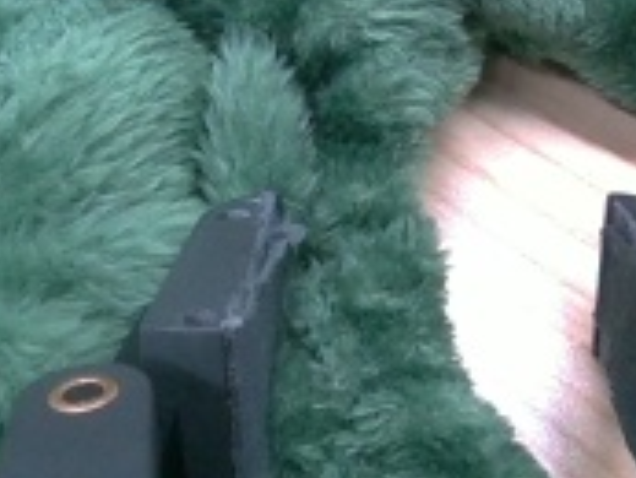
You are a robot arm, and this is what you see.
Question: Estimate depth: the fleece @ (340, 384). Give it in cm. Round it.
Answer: About 8 centimetres from the camera.

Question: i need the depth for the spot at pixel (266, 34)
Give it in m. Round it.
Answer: About 0.11 metres.

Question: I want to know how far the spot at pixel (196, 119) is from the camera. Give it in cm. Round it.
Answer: I'd say 9 centimetres.

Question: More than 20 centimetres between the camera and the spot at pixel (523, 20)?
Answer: no

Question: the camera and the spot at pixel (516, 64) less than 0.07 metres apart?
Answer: no

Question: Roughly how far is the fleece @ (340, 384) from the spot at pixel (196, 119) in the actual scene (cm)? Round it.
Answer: They're about 3 centimetres apart.

